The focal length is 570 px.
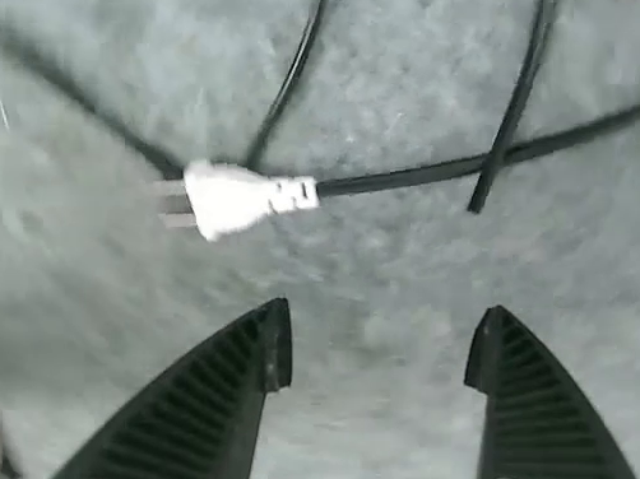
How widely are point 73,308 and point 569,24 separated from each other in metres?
0.20

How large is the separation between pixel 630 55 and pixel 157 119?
14.3cm

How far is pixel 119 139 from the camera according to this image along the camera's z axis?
18.8 centimetres

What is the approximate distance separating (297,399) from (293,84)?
127 millimetres

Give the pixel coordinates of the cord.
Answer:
(431, 171)

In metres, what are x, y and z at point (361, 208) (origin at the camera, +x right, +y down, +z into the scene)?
(0.014, -0.010, 0.192)

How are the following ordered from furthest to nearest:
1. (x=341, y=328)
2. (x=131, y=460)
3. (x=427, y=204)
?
(x=341, y=328), (x=427, y=204), (x=131, y=460)

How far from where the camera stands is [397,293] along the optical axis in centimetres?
20.7

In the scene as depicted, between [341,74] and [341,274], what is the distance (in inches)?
2.78

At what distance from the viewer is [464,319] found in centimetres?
20.9

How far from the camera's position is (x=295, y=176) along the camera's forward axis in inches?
7.43

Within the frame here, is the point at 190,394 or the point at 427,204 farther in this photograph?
the point at 427,204

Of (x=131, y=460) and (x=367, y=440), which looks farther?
(x=367, y=440)

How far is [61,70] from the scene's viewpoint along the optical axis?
0.18 m

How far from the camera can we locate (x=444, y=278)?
0.20 metres

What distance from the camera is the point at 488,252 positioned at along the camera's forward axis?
0.20m

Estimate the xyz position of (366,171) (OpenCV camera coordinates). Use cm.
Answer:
(1.5, -2.2, 18.5)

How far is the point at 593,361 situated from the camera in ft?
0.70
